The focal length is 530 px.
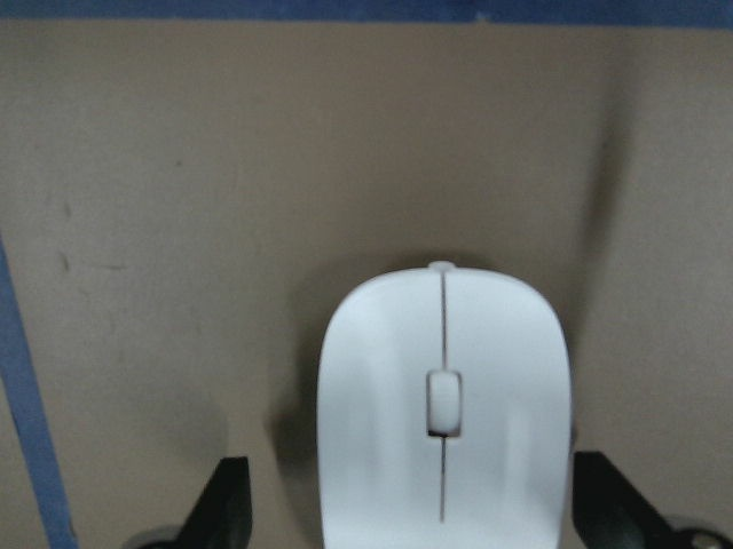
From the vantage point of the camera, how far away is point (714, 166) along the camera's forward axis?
0.115 m

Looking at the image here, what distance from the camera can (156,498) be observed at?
0.526 ft

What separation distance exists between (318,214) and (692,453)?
119 mm

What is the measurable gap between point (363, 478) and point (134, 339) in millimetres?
69

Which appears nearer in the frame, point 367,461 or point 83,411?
point 367,461

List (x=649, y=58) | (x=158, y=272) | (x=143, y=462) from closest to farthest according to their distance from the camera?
(x=649, y=58)
(x=158, y=272)
(x=143, y=462)

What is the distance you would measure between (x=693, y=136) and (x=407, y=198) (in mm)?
62

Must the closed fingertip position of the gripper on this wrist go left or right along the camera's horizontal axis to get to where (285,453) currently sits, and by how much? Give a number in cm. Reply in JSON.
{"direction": "left", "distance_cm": 3.5}

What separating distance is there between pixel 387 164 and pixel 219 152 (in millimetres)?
38

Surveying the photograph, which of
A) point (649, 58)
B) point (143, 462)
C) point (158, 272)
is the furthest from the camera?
point (143, 462)

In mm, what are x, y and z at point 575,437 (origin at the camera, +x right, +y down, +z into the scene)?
(56, 44, 144)

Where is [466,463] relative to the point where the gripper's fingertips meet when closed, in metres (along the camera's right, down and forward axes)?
(0.010, -0.015, -0.041)

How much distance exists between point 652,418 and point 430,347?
70 millimetres

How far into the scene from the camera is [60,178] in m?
0.125

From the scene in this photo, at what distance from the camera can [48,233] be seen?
5.12 inches

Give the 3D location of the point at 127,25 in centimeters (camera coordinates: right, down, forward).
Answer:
(-5.1, -5.2, 11.1)

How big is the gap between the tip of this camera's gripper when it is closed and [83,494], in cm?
9.9

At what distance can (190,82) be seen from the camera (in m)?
0.115

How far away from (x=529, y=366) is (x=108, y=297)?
104mm

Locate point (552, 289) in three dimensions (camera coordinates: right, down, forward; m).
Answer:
(0.044, 0.004, 0.128)

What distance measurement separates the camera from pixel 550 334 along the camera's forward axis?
116mm

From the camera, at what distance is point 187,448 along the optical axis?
153 mm

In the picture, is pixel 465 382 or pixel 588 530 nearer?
pixel 465 382

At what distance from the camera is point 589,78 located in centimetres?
11.0

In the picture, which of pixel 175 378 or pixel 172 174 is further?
pixel 175 378

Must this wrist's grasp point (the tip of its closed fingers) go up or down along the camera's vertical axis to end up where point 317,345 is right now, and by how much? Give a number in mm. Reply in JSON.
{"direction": "up", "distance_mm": 39}

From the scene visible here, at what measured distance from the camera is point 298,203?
0.405 feet
